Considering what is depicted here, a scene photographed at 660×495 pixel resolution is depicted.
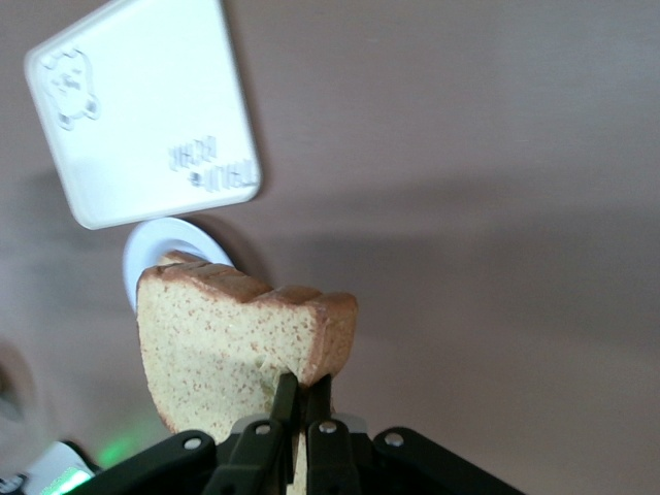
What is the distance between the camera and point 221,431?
0.566ft

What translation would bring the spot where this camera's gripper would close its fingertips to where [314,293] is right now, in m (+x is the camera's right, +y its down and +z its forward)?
(0.003, -0.041, 0.007)

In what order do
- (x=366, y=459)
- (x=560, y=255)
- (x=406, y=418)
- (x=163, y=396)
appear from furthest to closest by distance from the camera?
(x=406, y=418) > (x=560, y=255) > (x=163, y=396) > (x=366, y=459)

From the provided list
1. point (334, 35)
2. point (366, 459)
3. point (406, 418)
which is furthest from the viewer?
point (406, 418)

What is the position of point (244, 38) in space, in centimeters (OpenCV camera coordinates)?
(-9.4, -22.7, 42.7)

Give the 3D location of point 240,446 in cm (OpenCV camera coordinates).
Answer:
(-2.5, 5.4, 10.8)

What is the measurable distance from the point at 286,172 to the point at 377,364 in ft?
0.804

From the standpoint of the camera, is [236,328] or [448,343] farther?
[448,343]

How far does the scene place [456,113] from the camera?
0.354m

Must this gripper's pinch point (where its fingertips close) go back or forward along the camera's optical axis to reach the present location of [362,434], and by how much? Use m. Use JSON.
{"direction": "back", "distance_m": 0.042}

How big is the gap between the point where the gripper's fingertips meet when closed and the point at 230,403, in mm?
33

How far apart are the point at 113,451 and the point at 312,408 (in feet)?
2.956

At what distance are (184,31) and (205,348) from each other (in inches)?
16.77

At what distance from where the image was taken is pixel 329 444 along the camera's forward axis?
0.107m

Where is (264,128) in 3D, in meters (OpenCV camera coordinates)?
(-0.076, -0.136, 0.447)

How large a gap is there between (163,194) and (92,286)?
0.902 feet

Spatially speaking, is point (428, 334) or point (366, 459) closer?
point (366, 459)

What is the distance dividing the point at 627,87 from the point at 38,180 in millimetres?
818

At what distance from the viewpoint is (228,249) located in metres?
0.521

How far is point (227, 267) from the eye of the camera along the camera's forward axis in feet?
0.664

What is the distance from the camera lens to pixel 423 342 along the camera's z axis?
0.432 meters

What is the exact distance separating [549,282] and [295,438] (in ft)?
0.999

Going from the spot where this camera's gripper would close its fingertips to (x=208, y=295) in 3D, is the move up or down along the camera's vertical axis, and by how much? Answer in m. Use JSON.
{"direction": "up", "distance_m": 0.040}

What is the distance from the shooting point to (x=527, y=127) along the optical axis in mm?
332

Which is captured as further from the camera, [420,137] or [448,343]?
[448,343]

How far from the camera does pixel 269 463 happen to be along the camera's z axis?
0.099 meters

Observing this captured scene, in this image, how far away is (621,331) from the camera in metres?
0.342
